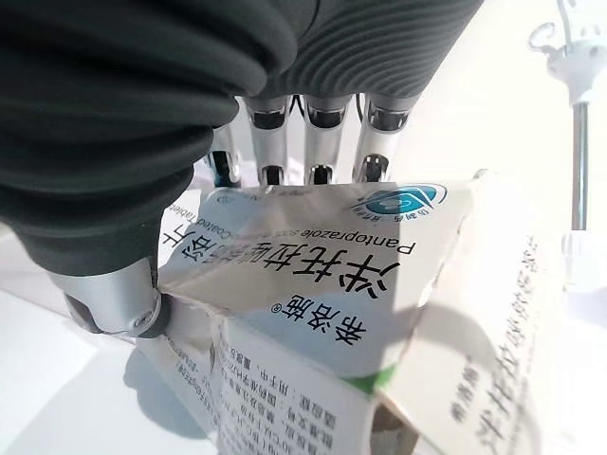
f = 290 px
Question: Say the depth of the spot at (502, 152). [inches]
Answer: 19.4 inches

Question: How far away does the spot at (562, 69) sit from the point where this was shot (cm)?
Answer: 34.4 centimetres

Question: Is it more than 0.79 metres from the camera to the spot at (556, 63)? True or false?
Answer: false

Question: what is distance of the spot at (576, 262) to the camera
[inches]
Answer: 12.4 inches

